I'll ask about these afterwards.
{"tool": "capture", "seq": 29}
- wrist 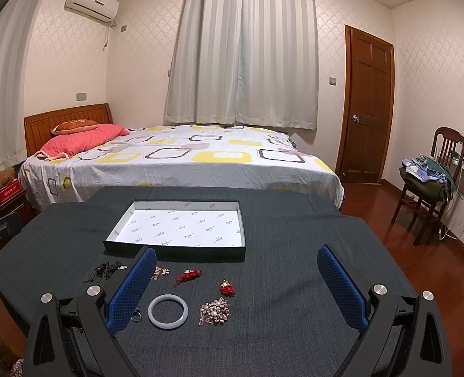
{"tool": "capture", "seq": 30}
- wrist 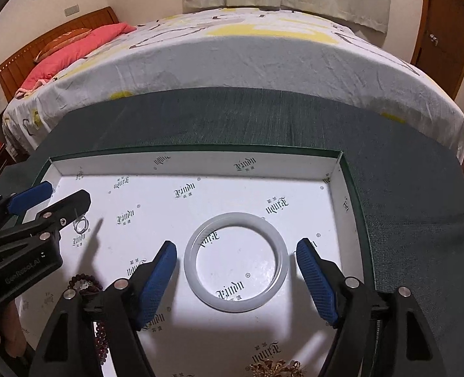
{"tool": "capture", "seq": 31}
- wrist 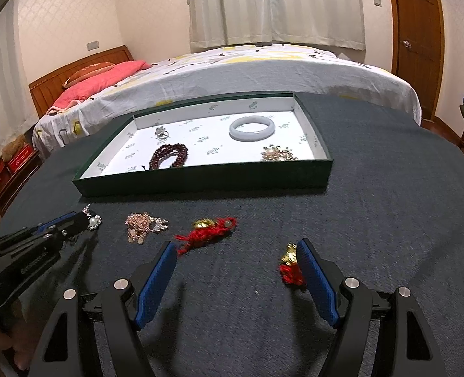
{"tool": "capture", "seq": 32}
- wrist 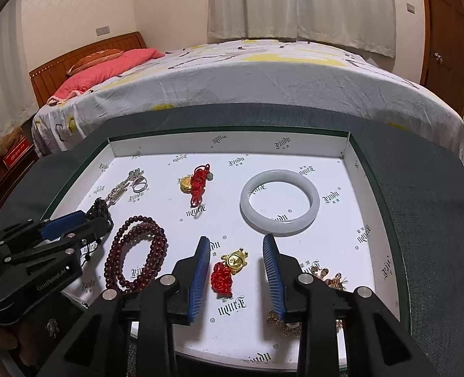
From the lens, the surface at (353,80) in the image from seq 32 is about 11.9 in away.
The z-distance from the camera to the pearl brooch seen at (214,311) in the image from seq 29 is 10.6 in.
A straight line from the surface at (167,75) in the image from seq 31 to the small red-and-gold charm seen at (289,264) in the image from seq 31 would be 27.0 in long.
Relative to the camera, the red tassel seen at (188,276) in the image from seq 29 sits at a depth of 13.4 in.
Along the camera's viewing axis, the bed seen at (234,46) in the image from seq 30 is 10.7 in out.
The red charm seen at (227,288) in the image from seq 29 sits 12.4 in from the camera.
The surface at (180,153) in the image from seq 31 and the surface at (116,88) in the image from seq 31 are 35.0 in apart.
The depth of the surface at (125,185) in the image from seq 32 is 8.4 in.
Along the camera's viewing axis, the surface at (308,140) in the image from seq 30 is 8.6 in out.
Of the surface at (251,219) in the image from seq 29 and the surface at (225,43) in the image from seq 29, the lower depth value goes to the surface at (251,219) in the image from seq 29.
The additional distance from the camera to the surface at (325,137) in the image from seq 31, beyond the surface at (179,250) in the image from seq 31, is 4.0 in.
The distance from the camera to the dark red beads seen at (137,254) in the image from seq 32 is 5.8 in.
